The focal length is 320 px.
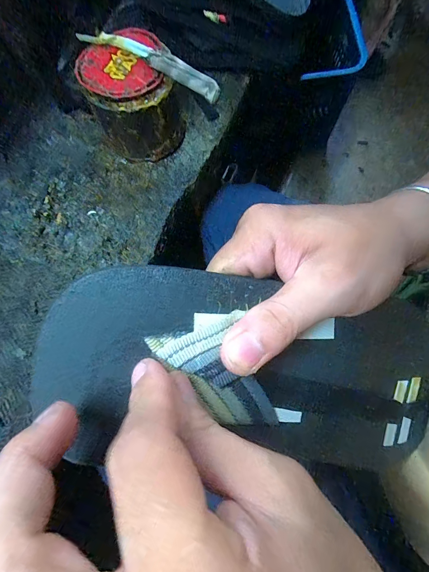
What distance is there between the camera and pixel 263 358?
14.5 cm

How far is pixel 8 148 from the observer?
446 millimetres

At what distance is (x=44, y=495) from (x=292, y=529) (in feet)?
0.227

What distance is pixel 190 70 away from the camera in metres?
0.334

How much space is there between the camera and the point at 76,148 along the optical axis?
448mm

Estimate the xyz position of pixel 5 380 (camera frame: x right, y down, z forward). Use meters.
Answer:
(-0.243, 0.110, 0.370)

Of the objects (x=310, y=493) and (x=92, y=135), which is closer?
(x=310, y=493)

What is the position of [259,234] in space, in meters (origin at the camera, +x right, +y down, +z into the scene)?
(0.022, -0.025, 0.155)

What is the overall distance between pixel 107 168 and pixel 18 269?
17.5 cm

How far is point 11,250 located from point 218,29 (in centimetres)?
40.0

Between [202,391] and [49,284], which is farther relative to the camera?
[49,284]

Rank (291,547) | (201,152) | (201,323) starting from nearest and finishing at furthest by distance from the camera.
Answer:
1. (291,547)
2. (201,323)
3. (201,152)

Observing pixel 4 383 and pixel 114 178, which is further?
pixel 114 178

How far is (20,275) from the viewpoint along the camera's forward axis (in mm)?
398

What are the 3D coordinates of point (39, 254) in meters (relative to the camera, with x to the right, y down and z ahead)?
(-0.222, -0.040, 0.403)

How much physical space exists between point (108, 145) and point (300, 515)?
469mm

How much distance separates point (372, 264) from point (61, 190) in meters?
0.406

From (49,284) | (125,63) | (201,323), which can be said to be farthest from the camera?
(49,284)

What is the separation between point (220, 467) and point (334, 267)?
0.094m

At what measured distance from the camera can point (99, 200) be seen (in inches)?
16.52

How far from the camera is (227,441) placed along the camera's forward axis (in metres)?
0.117

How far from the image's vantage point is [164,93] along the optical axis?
13.85 inches

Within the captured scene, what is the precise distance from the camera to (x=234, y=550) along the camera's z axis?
0.075 m
